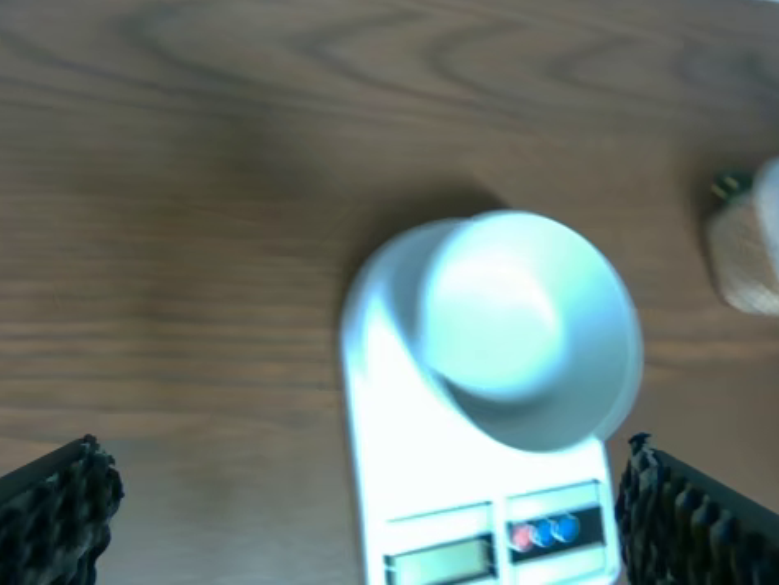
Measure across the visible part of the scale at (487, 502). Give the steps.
Physical size: about 14.5 cm
Opposite edges: (347, 398), (633, 398)
Size in pixels = 633 - 347 = 286 px
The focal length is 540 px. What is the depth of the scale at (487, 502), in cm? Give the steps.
Depth = focal length * physical size / size in pixels = 540 * 14.5 / 286 = 27.4 cm
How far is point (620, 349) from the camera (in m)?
0.28
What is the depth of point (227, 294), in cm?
30.1
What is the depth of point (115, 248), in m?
0.29
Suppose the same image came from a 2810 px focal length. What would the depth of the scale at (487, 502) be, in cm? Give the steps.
Depth = focal length * physical size / size in pixels = 2810 * 14.5 / 286 = 142.5 cm
